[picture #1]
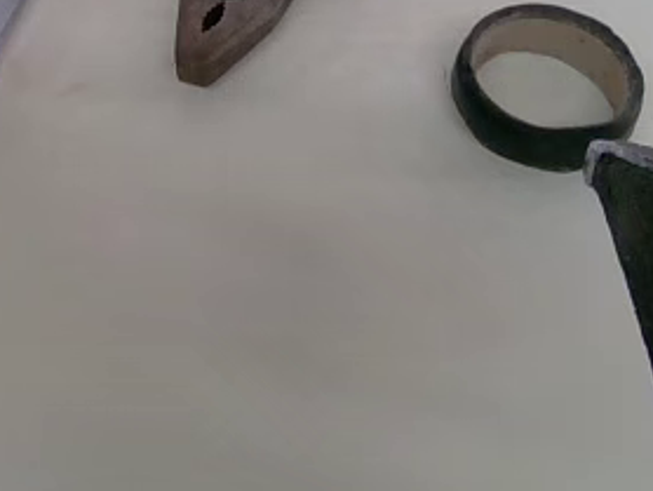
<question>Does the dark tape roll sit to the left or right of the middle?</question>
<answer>Right</answer>
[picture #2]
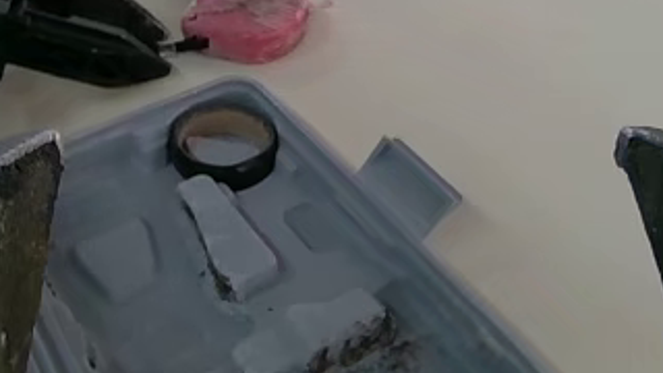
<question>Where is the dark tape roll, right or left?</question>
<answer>Left</answer>
